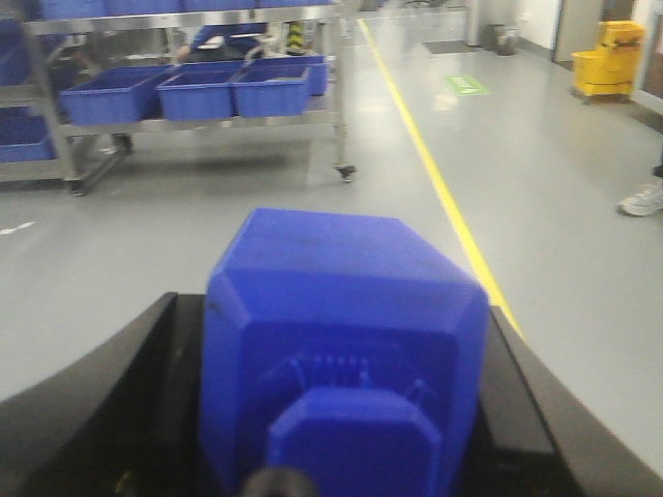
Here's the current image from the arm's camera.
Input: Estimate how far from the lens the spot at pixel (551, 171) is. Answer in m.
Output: 2.584 m
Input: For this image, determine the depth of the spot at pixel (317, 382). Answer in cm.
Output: 7.6 cm
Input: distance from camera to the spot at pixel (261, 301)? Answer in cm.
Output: 7.6 cm
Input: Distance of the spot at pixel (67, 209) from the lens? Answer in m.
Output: 2.573 m
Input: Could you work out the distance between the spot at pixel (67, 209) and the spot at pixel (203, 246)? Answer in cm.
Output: 87.9 cm
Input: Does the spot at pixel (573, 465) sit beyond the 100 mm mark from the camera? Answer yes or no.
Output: no
